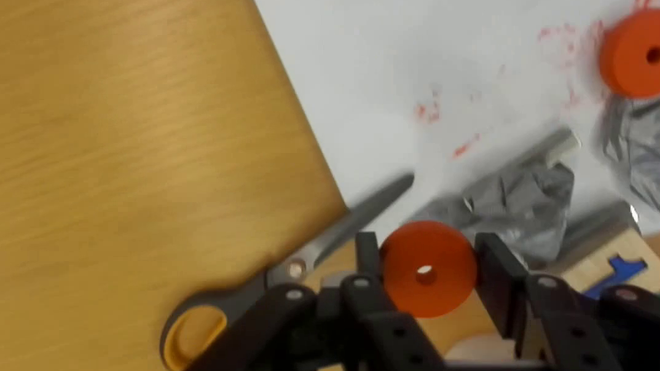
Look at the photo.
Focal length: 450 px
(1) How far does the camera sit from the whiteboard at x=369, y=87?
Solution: approx. 21.3 cm
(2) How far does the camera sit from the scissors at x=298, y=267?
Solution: approx. 25.4 cm
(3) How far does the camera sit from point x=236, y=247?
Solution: approx. 25.6 cm
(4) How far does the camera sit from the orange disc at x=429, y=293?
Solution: approx. 16.5 cm
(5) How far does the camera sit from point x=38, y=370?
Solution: approx. 30.3 cm
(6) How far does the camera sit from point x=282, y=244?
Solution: approx. 25.4 cm
